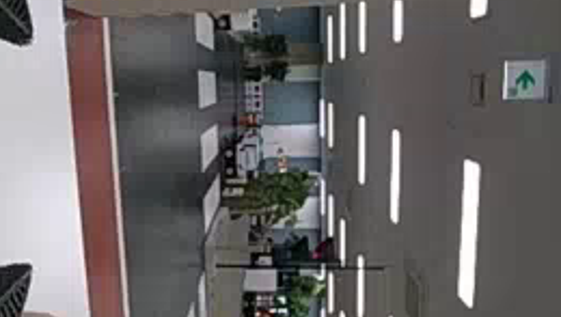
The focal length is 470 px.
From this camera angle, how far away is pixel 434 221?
5132 mm

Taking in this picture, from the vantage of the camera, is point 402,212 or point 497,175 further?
point 402,212

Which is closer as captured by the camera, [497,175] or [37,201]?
[37,201]

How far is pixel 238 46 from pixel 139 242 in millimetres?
8475

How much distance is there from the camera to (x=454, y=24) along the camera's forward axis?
14.644 feet

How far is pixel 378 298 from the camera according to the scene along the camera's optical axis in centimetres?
759.8

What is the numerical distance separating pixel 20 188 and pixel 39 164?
4.4 cm

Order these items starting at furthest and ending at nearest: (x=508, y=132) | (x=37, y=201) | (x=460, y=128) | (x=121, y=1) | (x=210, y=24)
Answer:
1. (x=210, y=24)
2. (x=460, y=128)
3. (x=508, y=132)
4. (x=121, y=1)
5. (x=37, y=201)

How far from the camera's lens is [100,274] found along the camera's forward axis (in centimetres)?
270.3

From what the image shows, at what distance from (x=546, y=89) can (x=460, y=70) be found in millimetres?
1475

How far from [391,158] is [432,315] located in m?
2.25

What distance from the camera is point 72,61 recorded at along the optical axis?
2.35m

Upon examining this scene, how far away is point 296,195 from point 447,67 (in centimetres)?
543.8

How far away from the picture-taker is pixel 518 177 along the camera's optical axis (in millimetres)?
3426

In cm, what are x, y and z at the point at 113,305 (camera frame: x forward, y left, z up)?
(292.0, 108.7, -95.6)

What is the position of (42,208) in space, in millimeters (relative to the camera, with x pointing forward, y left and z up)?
(455, 247, -52)

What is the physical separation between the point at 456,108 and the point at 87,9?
334.6 cm

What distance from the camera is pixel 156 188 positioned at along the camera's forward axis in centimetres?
413.1

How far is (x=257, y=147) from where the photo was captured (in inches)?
387.92

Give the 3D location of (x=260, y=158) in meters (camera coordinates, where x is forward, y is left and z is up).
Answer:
(9.955, 0.469, 0.002)

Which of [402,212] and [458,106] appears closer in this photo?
[458,106]

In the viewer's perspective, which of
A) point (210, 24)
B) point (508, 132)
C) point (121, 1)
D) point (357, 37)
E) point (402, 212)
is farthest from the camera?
point (357, 37)

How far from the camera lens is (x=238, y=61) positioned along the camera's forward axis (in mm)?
11311
